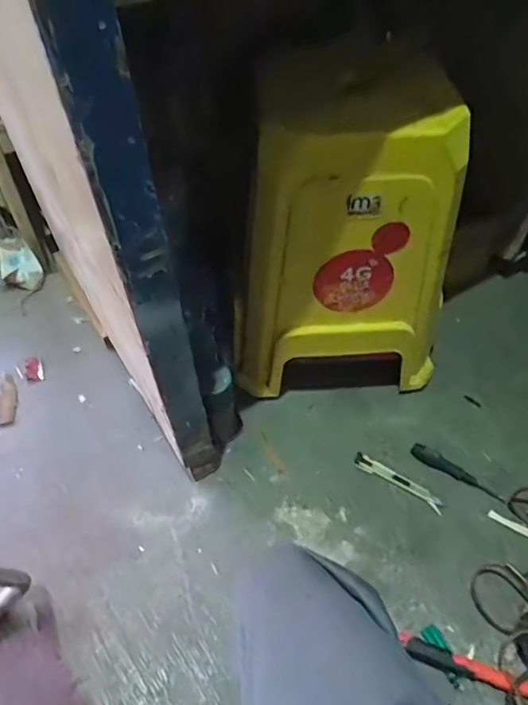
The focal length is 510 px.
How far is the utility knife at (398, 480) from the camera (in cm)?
83.5
